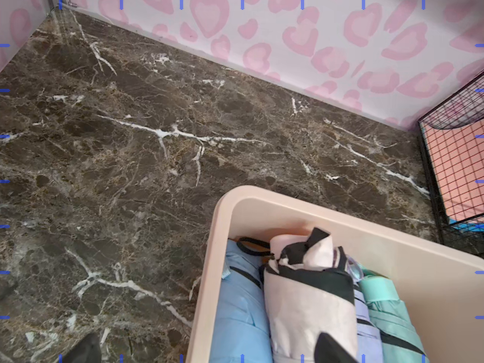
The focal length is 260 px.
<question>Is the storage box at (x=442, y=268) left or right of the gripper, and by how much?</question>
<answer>Right: 24.4 cm</answer>
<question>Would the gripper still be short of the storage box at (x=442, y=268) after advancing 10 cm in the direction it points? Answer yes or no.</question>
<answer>Yes</answer>
